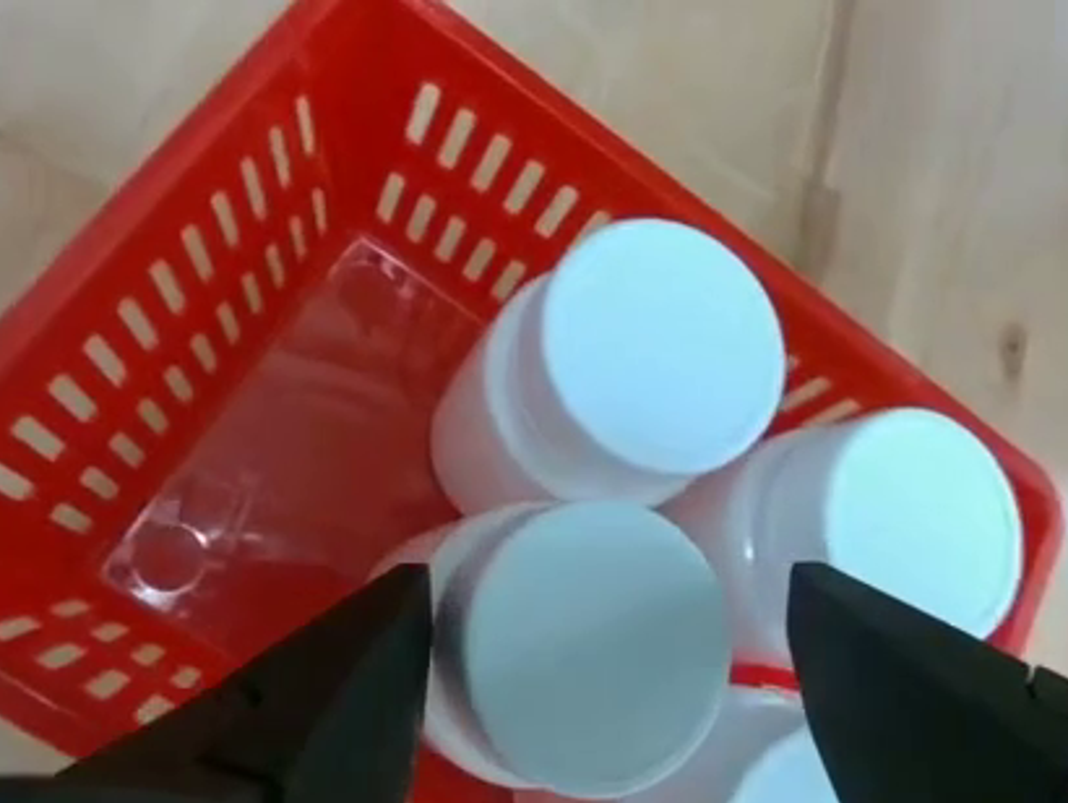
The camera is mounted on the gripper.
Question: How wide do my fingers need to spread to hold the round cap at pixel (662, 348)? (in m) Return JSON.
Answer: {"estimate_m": 0.035}

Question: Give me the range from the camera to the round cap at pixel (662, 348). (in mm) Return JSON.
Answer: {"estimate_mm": 114}

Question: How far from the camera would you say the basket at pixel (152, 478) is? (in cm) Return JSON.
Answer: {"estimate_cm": 14.8}

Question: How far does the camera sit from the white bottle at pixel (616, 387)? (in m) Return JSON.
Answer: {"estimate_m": 0.111}

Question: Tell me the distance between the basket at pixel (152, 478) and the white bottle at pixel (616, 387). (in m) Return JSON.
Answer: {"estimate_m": 0.087}

